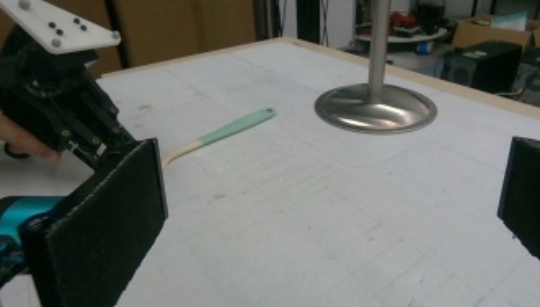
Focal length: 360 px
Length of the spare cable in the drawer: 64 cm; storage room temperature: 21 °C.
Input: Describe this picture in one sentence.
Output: A gripper with black jaws faces a white tabletop holding a green-handled utensil and a shiny metal stand, with part of another robotic device and a hand at the left.
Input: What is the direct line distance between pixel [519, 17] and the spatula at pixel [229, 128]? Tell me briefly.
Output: Around 267.2 cm.
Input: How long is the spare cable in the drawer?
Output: 64 cm
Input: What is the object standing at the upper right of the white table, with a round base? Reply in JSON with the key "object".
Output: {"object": "metal stand"}
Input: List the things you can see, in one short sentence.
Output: There is a white table, a utensil with a mint green handle, a metal stand with a round base, black gripper jaws, part of a hand, and a cardboard box in the background.
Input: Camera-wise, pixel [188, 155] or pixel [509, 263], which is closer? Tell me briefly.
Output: Pixel [509, 263] is closer.
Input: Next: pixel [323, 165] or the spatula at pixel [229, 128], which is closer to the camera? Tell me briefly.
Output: Closer: pixel [323, 165]
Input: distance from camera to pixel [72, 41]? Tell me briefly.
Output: Looks like 26.1 cm.
